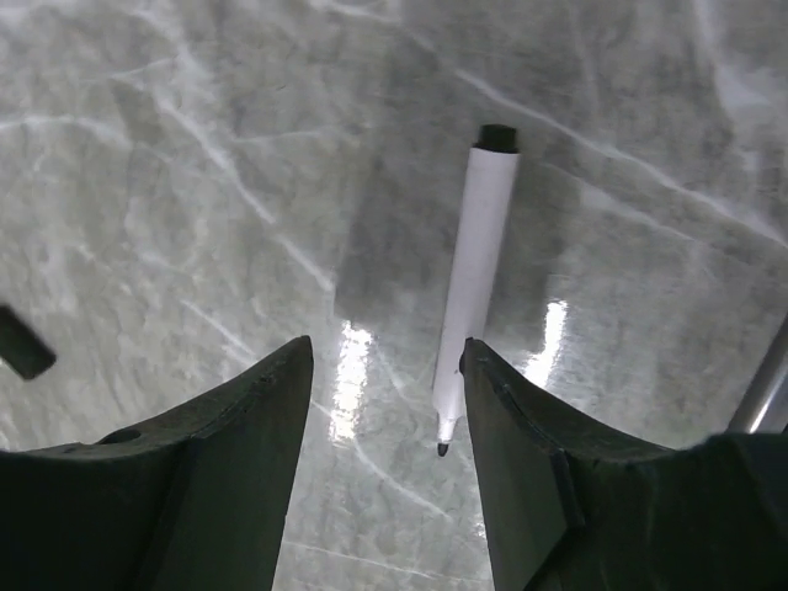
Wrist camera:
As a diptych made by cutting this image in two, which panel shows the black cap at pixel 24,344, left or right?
Left
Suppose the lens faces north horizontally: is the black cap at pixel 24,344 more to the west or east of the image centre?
West
